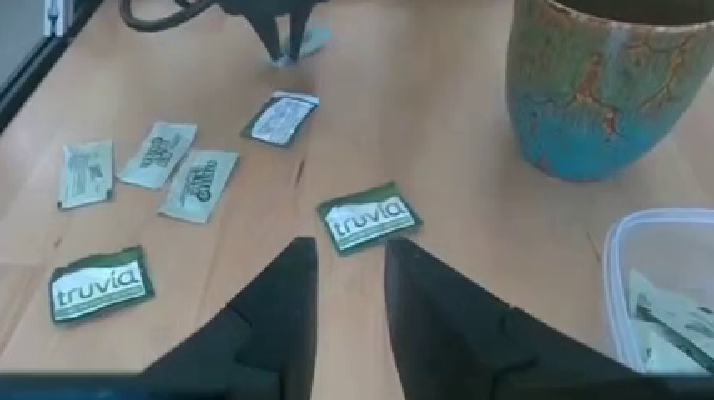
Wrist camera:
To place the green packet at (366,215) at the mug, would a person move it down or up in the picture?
up
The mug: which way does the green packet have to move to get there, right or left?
right
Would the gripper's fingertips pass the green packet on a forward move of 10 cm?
nope
